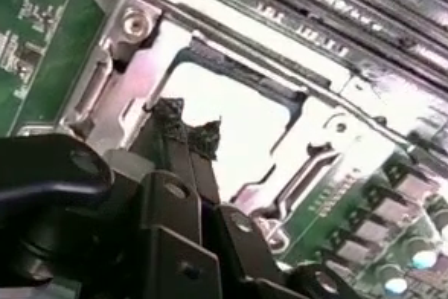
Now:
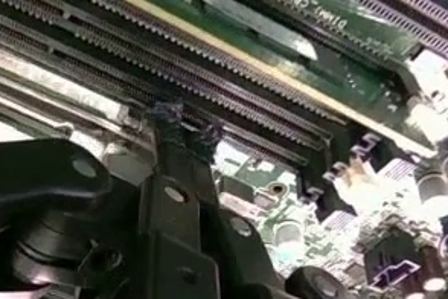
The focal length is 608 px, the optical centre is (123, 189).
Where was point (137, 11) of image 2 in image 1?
out of view
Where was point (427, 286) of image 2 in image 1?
out of view
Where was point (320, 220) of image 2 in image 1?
out of view
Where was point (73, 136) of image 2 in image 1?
[305, 101]
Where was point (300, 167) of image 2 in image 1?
out of view
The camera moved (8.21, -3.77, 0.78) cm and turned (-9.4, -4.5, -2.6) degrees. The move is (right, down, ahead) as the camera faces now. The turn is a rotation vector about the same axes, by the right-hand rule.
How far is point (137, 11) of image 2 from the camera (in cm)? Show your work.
In image 1: out of view, so can't triangulate
Estimated depth ≈ 13.2 cm
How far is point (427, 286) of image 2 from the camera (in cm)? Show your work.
In image 1: out of view, so can't triangulate
Estimated depth ≈ 17.2 cm
